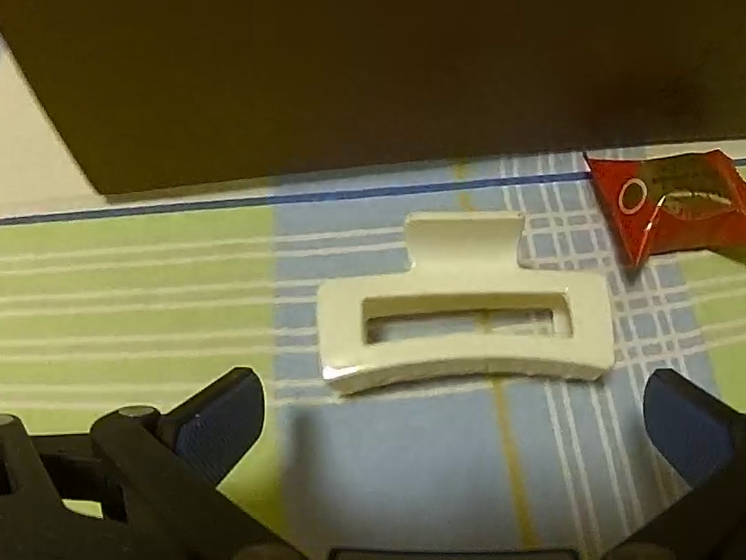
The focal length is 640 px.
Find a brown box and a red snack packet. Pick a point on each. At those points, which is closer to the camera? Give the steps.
Brown box: at (460, 40), depth ~ 18.1 cm
Red snack packet: at (680, 206), depth ~ 21.2 cm
Depths: 18.1 < 21.2
Closer to the camera: brown box
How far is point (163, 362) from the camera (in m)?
0.19
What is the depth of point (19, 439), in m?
0.07
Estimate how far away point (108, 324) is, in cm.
19.6
